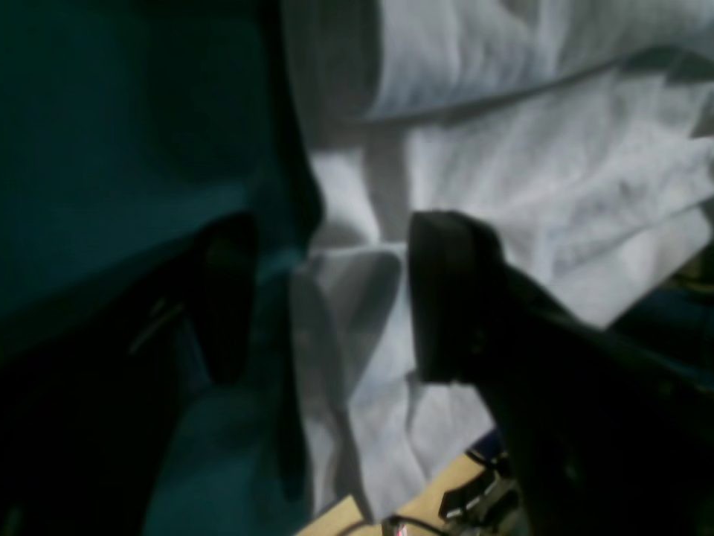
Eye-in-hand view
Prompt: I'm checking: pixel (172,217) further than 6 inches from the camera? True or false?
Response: false

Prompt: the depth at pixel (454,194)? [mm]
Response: 161 millimeters

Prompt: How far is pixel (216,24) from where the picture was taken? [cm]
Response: 9.3 centimeters

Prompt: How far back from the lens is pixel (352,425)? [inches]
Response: 5.0 inches

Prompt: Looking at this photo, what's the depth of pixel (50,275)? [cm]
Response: 8.5 centimeters

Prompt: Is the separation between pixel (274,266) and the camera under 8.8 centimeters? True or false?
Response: false

